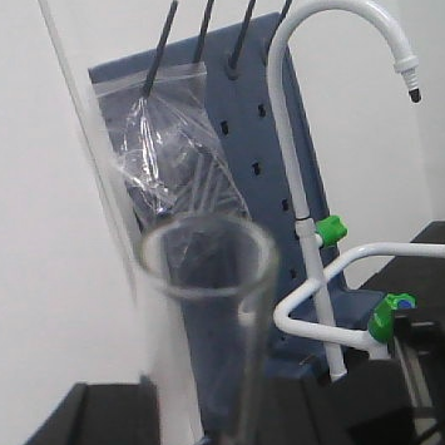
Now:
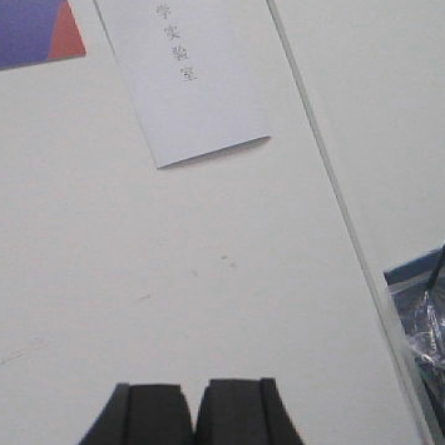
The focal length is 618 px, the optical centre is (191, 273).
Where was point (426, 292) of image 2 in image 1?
[141, 100]
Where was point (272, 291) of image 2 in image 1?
out of view
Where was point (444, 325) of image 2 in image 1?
[160, 142]
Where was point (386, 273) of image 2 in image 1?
[91, 70]
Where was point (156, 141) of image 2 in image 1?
out of view
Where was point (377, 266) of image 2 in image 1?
[80, 59]
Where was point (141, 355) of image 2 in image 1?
out of view
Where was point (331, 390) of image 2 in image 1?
[12, 222]
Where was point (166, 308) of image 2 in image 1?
out of view
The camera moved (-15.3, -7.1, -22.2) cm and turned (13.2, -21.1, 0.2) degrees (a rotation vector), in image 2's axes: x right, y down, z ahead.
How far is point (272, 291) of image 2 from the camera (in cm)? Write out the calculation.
Same point in image 1: out of view, so can't triangulate
Estimated depth ≈ 95.5 cm
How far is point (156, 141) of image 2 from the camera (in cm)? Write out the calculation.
Same point in image 1: out of view, so can't triangulate
Estimated depth ≈ 90.8 cm
